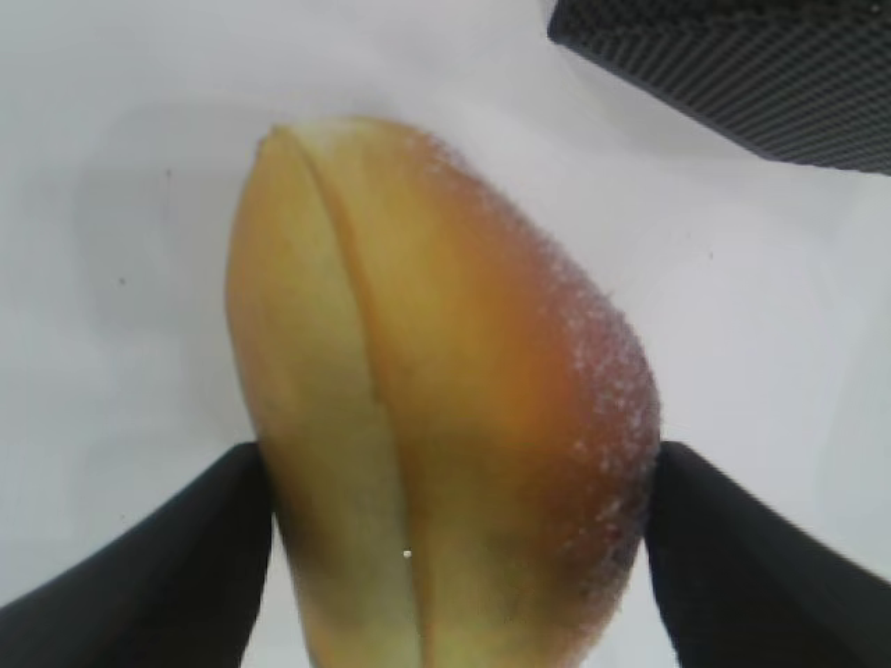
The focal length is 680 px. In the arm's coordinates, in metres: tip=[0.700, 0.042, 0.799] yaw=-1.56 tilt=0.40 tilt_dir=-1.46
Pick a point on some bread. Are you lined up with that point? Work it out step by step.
Bread: pixel (446, 419)
Going straight down, the gripper lands at: (458, 491)
Offset right in the picture ~ -0.013 m
Offset up in the picture ~ 0.029 m
Picture right, in the arm's axes = (cos(yaw), sin(yaw)) = (cos(-1.56), sin(-1.56)) = (0.011, -1.000)
Picture up, in the arm's axes = (-sin(yaw), cos(yaw)) = (1.000, 0.011)
Move = offset right * picture right + offset up * picture up = -0.013 * (0.011, -1.000) + 0.029 * (1.000, 0.011) = (0.029, 0.013) m
Goal = tip + move = (0.700, 0.042) + (0.029, 0.013) = (0.729, 0.055) m
Length of the move = sqrt(0.029**2 + 0.013**2) = 0.032 m
Lined up (within 0.02 m)? 0.032 >= 0.02, so no
